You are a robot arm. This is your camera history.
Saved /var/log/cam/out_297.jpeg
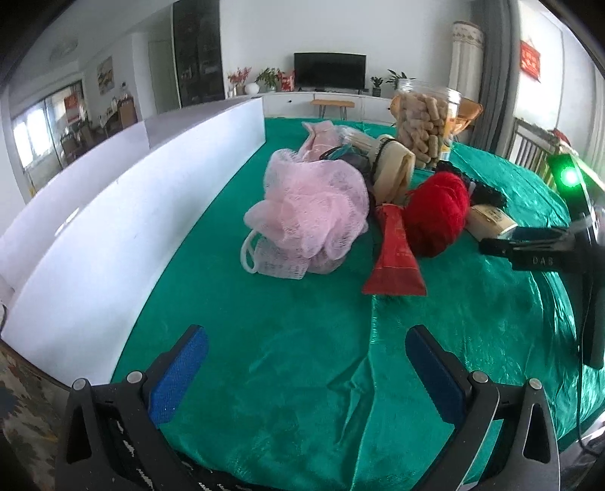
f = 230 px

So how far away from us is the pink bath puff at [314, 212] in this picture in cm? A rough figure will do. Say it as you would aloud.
Fourteen centimetres
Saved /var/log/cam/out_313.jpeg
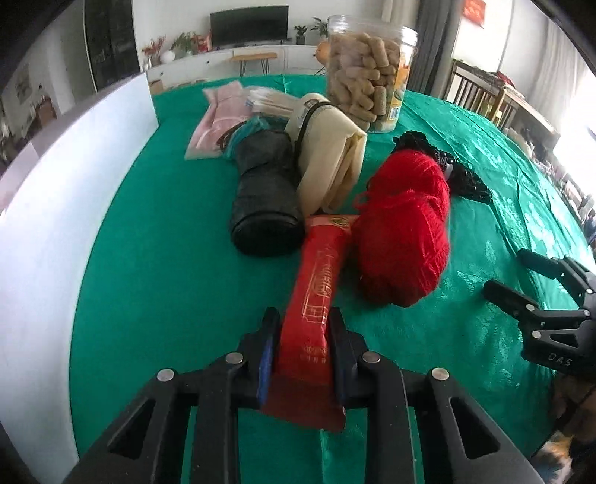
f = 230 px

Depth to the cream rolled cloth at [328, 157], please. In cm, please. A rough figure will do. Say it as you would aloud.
Thirteen centimetres
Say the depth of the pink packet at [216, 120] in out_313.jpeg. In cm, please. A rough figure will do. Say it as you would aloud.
Twenty-three centimetres
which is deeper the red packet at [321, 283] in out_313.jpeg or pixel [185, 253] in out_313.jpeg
Pixel [185, 253] in out_313.jpeg
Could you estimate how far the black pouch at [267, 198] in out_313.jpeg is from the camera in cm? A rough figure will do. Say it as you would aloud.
Thirteen centimetres
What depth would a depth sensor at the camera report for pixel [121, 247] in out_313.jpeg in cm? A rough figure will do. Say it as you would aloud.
Fifteen centimetres
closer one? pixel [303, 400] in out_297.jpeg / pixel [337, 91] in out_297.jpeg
Pixel [303, 400] in out_297.jpeg
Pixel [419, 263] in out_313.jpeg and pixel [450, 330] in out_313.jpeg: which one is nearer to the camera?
Pixel [419, 263] in out_313.jpeg
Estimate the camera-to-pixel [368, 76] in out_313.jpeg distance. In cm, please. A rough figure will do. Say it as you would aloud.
Nineteen centimetres
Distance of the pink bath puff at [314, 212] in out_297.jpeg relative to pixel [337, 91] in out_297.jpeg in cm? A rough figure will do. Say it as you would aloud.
Two hundred ninety-two centimetres
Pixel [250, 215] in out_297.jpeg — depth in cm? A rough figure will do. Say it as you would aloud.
Fifteen centimetres
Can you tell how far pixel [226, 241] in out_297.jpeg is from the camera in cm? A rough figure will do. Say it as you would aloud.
Twenty-one centimetres
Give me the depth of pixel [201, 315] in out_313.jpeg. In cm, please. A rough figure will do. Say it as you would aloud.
Twelve centimetres
